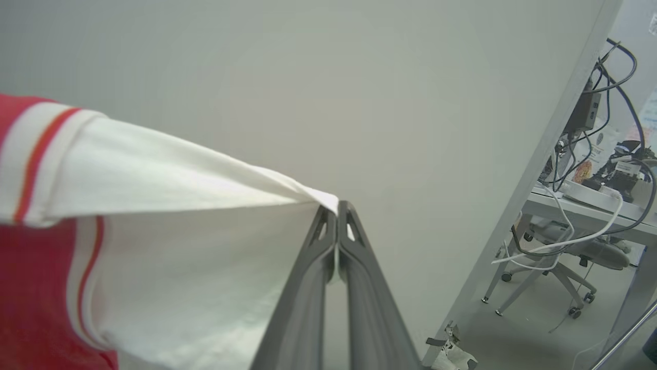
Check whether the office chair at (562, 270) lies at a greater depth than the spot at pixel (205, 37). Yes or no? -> yes
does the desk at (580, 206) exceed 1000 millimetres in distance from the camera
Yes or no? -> no
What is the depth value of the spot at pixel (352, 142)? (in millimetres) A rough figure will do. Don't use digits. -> four hundred forty millimetres
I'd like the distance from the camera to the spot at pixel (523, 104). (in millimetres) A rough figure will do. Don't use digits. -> three hundred ninety-three millimetres
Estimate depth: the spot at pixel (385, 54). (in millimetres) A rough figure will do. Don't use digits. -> three hundred eighty-nine millimetres
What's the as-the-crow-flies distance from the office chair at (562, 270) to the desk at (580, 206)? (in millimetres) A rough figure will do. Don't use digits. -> one thousand six hundred millimetres
